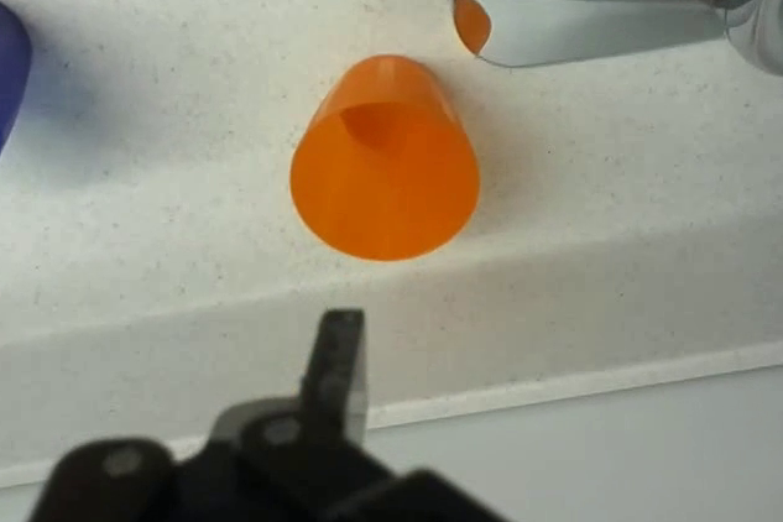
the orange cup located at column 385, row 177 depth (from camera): 424 mm
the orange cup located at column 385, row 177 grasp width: 79 mm
